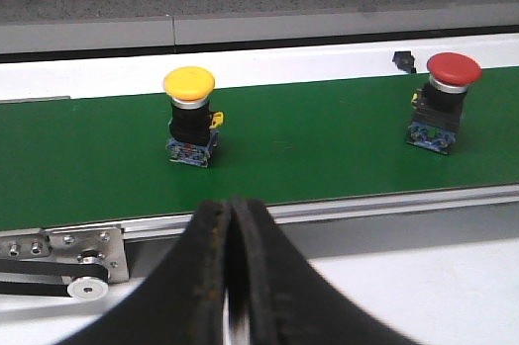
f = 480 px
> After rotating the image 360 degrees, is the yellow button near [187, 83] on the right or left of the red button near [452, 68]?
left
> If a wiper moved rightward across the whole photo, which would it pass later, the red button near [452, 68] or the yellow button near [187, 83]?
the red button
